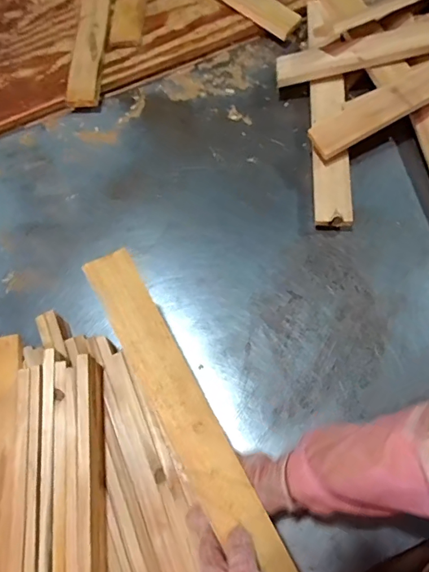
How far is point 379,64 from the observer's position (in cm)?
76.6

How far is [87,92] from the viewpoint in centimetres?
82.5

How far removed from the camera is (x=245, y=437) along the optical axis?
1.917ft

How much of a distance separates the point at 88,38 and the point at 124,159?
27.0 centimetres

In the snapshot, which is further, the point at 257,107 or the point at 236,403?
the point at 257,107

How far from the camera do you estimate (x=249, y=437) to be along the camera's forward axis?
0.583m

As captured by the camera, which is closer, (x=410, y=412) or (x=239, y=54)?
(x=410, y=412)

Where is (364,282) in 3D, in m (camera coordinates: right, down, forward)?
(0.240, -0.003, 0.673)

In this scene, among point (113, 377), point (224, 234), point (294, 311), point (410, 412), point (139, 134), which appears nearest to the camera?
point (410, 412)

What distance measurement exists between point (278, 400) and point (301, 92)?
1.856ft

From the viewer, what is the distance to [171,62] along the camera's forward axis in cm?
86.9

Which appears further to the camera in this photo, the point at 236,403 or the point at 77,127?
the point at 77,127

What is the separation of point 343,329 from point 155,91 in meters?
0.572

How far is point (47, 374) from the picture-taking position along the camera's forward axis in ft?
1.728

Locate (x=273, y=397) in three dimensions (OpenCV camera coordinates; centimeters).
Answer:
(8.8, 16.8, 61.0)

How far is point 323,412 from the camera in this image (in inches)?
23.40

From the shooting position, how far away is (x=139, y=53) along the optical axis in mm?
864

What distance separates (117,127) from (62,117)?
0.108 metres

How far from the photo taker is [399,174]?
0.746m

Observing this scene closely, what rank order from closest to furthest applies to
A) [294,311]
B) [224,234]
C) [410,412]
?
[410,412] < [294,311] < [224,234]

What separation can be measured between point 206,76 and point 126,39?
6.64 inches

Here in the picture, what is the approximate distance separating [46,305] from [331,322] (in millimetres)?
461

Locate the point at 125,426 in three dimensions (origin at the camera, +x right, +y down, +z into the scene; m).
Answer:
(-0.119, 0.190, 0.549)
